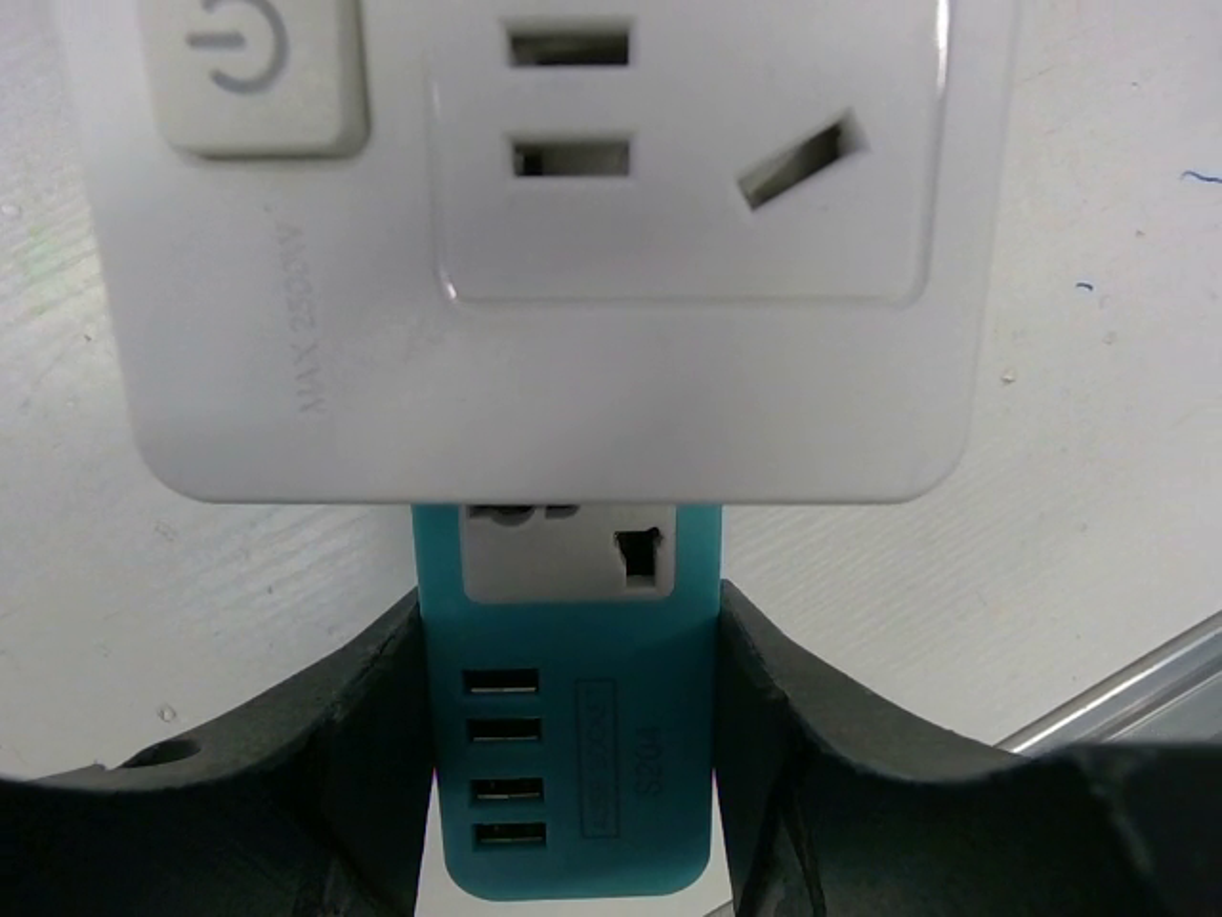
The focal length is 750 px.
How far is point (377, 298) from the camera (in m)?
0.074
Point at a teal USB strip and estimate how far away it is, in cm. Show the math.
Pixel: (569, 805)
Opposite edges: (433, 707), (713, 703)
Apparent span = sqrt((713 - 433)^2 + (707 - 703)^2) = 280 px
Actual span ≈ 4.6 cm
Depth = focal length * actual span / apparent span = 750 * 4.6 / 280 = 12.3 cm
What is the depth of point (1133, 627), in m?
0.236
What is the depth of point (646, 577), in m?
0.118
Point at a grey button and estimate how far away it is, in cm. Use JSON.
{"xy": [258, 67], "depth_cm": 6.7}
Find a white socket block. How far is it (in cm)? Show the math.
Pixel: (533, 249)
Opposite edges: (100, 252), (990, 252)
Apparent span = 990 - 100 = 890 px
Actual span ≈ 8.8 cm
Depth = focal length * actual span / apparent span = 750 * 8.8 / 890 = 7.4 cm
